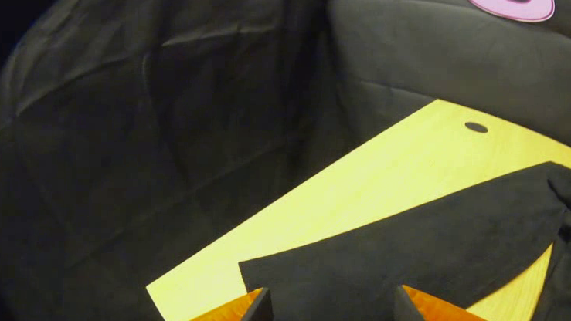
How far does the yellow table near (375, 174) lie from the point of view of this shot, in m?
around 0.298 meters
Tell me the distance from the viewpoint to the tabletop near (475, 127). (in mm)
around 389 millimeters
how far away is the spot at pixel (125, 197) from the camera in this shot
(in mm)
around 428 millimeters
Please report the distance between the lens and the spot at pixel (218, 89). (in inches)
around 20.8 inches
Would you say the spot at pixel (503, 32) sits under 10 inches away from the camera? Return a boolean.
false
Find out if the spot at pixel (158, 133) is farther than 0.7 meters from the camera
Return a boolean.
false
